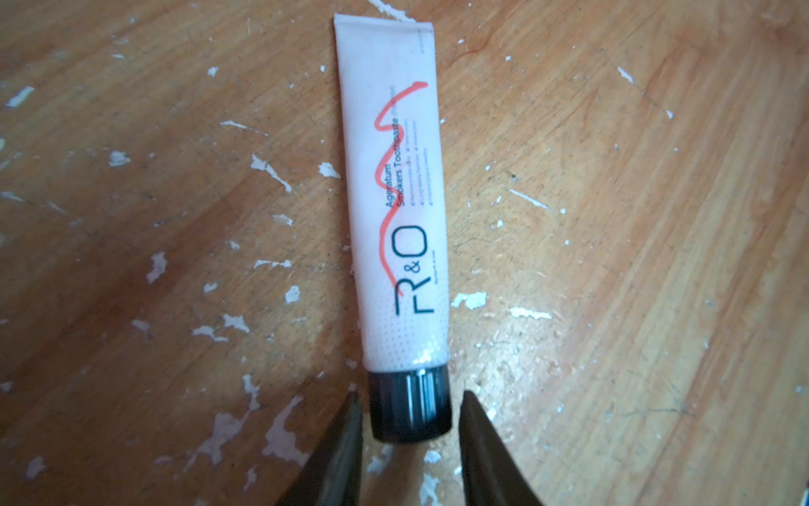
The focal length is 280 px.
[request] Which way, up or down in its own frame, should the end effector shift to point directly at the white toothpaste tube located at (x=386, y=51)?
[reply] up
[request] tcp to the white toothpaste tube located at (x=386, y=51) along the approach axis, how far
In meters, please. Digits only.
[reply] 0.083
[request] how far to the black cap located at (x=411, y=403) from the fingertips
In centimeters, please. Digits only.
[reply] 0.8
